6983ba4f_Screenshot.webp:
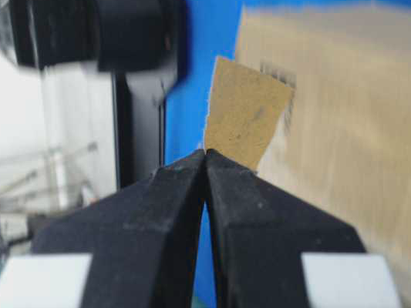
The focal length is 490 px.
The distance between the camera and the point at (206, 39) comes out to 48.3 cm.
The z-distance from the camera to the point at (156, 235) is 7.3 cm.
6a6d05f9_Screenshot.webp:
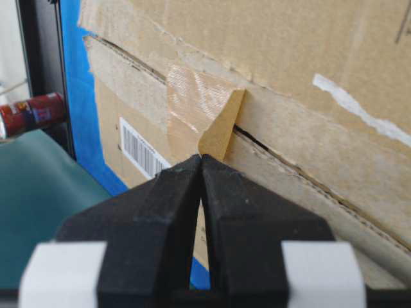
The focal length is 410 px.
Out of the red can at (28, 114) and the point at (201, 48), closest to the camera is the point at (201, 48).
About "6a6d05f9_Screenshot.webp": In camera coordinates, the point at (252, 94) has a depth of 14.5 cm.
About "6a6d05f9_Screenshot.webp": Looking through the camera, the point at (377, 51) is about 10.5 cm away.
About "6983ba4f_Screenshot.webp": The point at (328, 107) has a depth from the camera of 21.2 cm.
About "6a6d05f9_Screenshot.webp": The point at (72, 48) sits 50.0 cm from the camera.
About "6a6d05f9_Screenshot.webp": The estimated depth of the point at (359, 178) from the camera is 12.0 cm.
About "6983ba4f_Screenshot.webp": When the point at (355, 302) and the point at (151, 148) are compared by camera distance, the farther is the point at (151, 148).
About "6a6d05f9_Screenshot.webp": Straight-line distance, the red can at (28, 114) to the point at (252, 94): 52.5 cm.
